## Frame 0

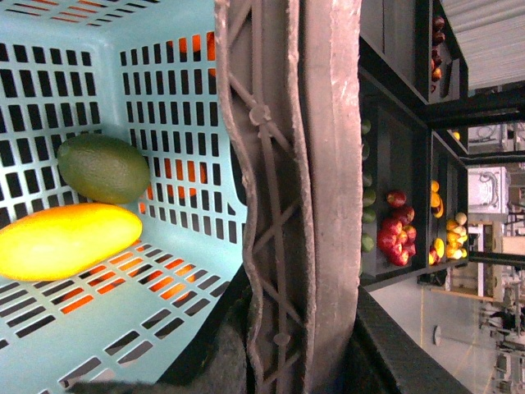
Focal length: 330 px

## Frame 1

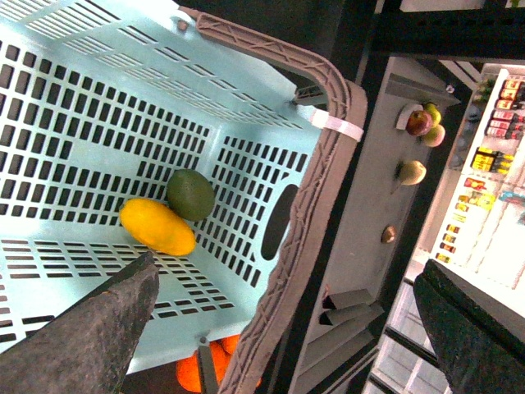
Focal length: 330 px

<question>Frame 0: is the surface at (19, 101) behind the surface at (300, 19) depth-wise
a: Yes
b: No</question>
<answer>a</answer>
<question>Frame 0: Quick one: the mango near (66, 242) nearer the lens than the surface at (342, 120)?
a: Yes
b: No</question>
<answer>b</answer>
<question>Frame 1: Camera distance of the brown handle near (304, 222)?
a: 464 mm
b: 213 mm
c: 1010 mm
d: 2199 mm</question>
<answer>b</answer>
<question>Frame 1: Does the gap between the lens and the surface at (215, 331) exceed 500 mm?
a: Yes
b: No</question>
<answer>b</answer>
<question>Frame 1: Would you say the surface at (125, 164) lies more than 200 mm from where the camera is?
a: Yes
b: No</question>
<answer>a</answer>
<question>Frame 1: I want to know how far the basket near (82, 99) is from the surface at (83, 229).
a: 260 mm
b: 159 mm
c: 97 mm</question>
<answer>b</answer>
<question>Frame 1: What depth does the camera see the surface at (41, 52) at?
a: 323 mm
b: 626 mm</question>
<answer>a</answer>
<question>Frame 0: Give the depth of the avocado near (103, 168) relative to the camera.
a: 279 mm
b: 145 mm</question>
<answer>a</answer>
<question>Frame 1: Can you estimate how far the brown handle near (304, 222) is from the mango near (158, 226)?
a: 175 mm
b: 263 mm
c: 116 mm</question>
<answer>b</answer>
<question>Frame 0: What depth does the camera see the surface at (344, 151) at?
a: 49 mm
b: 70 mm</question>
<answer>b</answer>
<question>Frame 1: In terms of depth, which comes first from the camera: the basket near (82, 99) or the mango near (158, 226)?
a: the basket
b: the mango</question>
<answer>a</answer>
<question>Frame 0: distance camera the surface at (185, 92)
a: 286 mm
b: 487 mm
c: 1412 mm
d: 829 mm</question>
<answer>a</answer>
